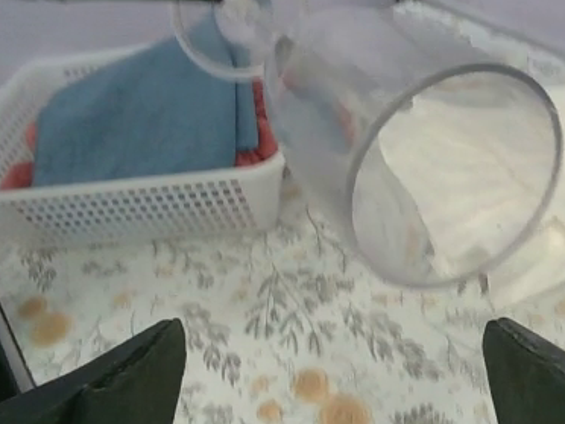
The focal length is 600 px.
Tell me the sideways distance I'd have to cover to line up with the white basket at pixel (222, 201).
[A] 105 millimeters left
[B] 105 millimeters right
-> [A] 105 millimeters left
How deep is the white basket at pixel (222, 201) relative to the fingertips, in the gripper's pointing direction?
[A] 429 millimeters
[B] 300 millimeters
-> [B] 300 millimeters
